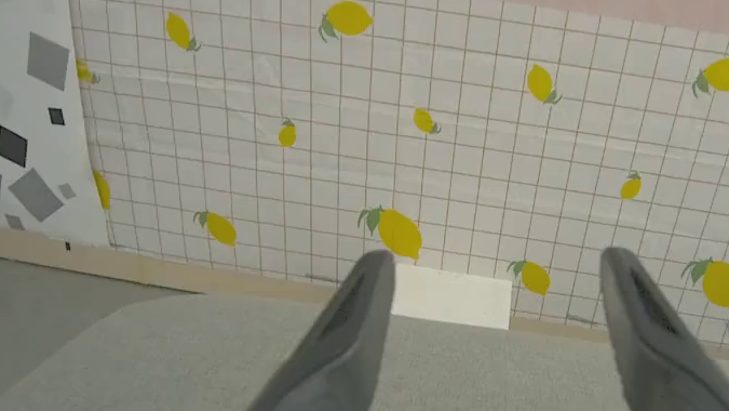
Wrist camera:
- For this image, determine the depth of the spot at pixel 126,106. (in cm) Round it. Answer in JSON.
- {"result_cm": 102}
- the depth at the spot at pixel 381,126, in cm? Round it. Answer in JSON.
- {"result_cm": 90}
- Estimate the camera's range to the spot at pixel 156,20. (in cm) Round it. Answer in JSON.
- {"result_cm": 95}
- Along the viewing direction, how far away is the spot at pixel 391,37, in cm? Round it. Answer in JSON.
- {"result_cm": 85}
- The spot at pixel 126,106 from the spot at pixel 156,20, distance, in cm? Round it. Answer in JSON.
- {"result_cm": 17}
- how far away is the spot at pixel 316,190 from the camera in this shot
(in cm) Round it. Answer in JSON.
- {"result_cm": 98}
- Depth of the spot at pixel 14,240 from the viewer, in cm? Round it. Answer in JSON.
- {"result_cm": 122}
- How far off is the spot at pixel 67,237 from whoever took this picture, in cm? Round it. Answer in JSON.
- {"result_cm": 118}
